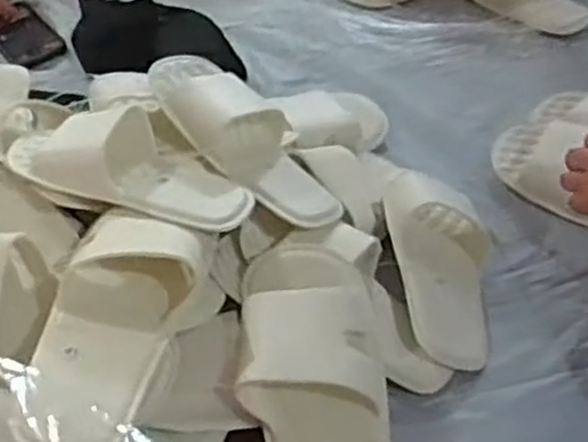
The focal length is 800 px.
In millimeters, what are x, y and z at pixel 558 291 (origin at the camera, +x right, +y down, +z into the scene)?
(241, 65, 746)

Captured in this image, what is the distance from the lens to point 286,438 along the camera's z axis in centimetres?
63.2

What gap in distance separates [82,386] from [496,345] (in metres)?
0.368

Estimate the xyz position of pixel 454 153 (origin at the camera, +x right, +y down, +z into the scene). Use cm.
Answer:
(17.0, -7.1, 86.1)

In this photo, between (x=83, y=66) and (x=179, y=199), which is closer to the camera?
(x=179, y=199)

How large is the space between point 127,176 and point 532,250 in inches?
15.31

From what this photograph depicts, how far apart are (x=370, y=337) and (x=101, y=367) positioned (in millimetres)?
218

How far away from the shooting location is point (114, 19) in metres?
1.005

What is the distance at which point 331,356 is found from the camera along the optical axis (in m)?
0.631

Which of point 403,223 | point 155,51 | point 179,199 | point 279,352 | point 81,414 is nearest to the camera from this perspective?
point 81,414

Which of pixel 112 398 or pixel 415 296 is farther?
pixel 415 296

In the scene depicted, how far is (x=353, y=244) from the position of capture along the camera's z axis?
28.32 inches

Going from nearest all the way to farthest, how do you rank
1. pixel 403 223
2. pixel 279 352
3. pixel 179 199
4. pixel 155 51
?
pixel 279 352 → pixel 179 199 → pixel 403 223 → pixel 155 51

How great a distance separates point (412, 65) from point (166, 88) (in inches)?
14.59

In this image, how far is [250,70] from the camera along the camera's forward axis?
39.65 inches

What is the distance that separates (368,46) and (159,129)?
1.176 feet

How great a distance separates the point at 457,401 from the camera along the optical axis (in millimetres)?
682

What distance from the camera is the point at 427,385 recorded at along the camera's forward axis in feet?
2.240

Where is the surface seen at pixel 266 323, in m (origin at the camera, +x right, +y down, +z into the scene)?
(-0.022, 0.082, 0.635)

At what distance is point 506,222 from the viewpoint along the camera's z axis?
822 millimetres

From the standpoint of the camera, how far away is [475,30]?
101.6 cm

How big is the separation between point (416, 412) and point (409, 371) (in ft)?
0.112

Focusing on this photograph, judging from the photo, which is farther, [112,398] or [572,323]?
[572,323]
